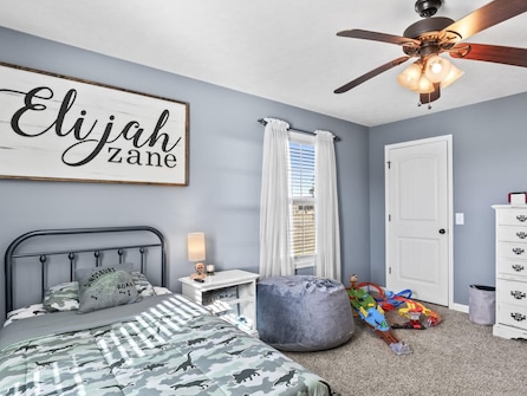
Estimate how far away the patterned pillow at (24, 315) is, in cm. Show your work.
Endpoints: (3, 324), (46, 310)
Physical size ≈ 29.7 cm
Apparent size = sqrt((46 - 3)^2 + (324 - 310)^2) = 45 px
Focal length ≈ 340 px
Depth = focal length * physical size / apparent size = 340 * 29.7 / 45 = 224.4 cm
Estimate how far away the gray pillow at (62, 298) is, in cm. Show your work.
Endpoints: (44, 296), (78, 296)
Physical size ≈ 23.7 cm
Apparent size = 78 - 44 = 34 px
Depth = focal length * physical size / apparent size = 340 * 23.7 / 34 = 237.0 cm
